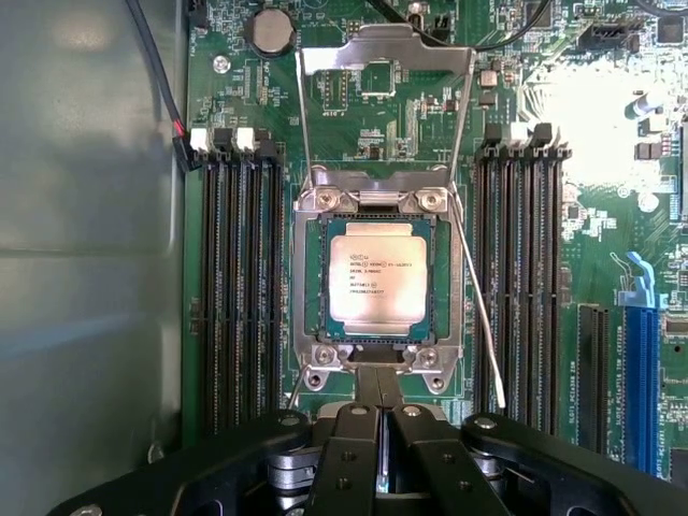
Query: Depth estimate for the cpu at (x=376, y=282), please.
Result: I'd say 18.6 centimeters.
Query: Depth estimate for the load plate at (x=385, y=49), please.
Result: I'd say 14.6 centimeters.
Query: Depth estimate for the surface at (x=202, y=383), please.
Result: I'd say 19.7 centimeters.
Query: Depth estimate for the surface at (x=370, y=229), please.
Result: I'd say 18.8 centimeters.
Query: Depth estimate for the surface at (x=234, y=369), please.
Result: I'd say 19.6 centimeters.
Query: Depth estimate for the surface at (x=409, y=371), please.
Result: I'd say 18.8 centimeters.
